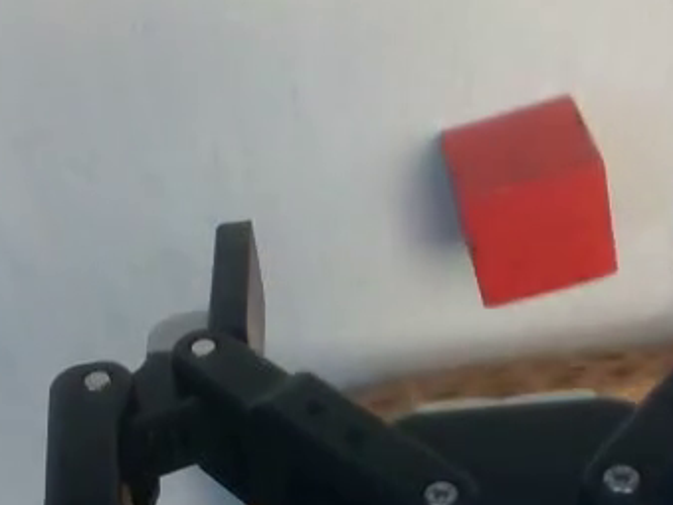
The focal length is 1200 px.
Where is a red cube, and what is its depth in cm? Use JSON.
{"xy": [527, 165], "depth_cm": 41.6}
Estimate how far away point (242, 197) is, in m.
0.460
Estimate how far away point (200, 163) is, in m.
0.449
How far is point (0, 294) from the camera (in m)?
0.481
